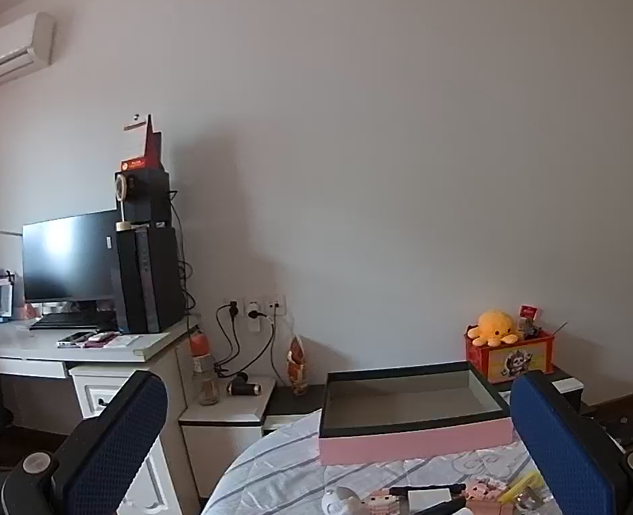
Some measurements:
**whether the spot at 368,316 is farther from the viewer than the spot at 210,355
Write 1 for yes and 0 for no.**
1

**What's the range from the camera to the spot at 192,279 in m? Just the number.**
1.69

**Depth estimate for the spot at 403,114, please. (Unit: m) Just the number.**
1.62

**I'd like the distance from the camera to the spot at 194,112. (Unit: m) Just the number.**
1.66

